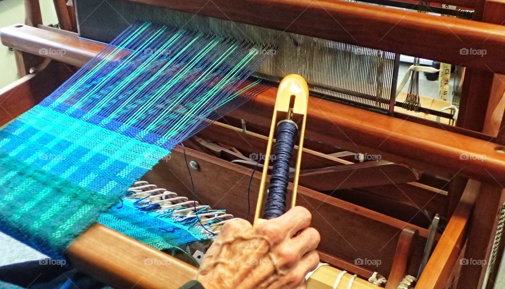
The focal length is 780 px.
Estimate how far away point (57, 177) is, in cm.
95.9
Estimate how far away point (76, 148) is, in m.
1.009
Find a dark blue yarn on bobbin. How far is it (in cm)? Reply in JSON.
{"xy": [280, 169], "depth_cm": 87.6}
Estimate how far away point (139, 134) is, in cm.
103.1
